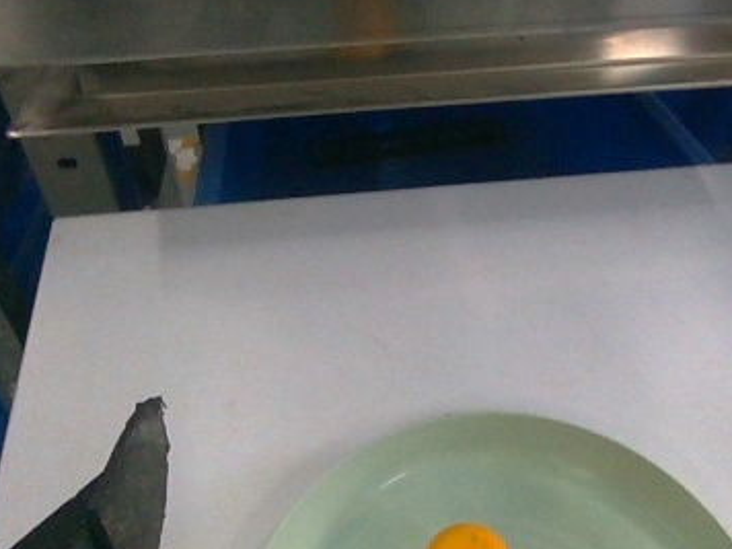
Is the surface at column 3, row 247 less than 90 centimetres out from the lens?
Yes
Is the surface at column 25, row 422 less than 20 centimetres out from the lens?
No
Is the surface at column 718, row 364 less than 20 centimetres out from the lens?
No
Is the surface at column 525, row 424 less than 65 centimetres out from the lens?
Yes
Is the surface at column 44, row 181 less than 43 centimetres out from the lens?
No
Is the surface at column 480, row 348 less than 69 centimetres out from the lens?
Yes
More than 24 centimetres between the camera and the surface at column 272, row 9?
Yes
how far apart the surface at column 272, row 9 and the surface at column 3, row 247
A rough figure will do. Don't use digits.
Thirty-four centimetres
